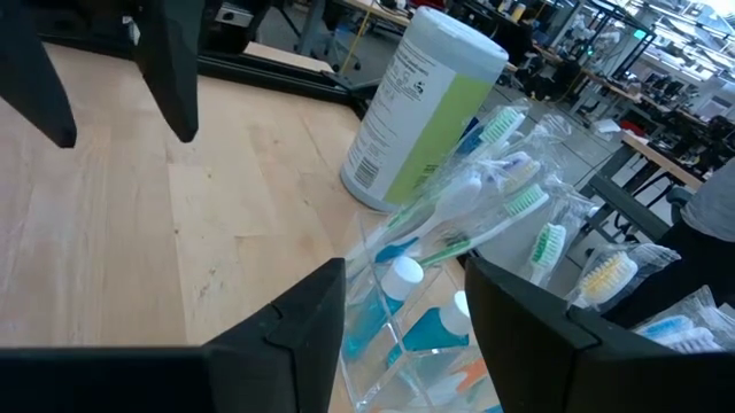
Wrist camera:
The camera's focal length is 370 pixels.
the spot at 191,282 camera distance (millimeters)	277
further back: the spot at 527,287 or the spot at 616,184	spot at 616,184
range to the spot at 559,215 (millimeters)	243
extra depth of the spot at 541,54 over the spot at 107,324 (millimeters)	4944
